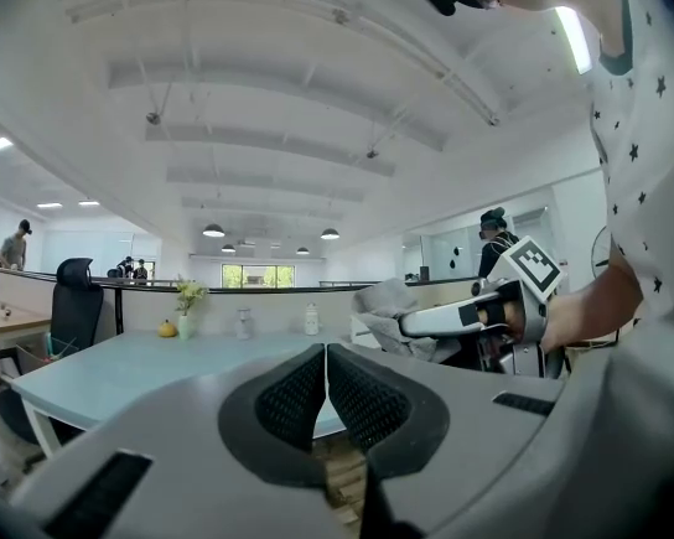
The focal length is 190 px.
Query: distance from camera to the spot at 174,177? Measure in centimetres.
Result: 316.9 cm
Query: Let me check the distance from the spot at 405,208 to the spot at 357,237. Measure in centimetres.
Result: 197.5 cm
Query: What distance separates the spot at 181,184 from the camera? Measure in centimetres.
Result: 343.3 cm
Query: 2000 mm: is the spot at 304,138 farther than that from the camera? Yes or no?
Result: yes
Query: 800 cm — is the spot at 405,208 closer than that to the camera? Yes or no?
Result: yes
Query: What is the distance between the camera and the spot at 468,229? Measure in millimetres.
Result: 4446 mm
